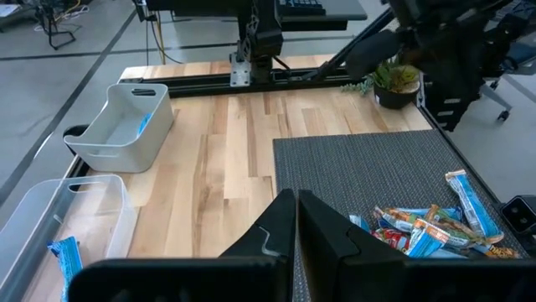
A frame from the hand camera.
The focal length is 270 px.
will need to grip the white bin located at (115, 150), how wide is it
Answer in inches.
Approx. 9 in.
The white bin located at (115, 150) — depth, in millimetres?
Approx. 468 mm.
